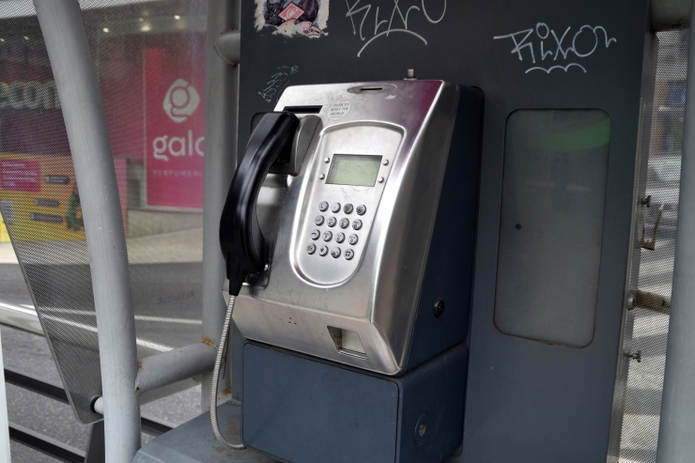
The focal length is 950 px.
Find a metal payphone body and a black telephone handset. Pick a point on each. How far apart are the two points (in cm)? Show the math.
Metal payphone body: pixel (356, 271), depth ≈ 105.4 cm
Black telephone handset: pixel (246, 196), depth ≈ 111.3 cm
Gap in the image plane ≈ 15.3 cm
Depth gap = 111.3 - 105.4 = 5.9 cm
Total distance = √(gap in the image plane² + depth gap²) = √(15.3² + 5.9²) = 16.4 cm
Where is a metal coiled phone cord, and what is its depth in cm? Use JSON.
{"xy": [216, 377], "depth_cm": 119.1}
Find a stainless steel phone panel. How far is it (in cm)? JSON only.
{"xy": [380, 233], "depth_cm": 104.6}
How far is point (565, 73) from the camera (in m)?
1.145
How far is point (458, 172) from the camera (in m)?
1.152
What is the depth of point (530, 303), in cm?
120.5
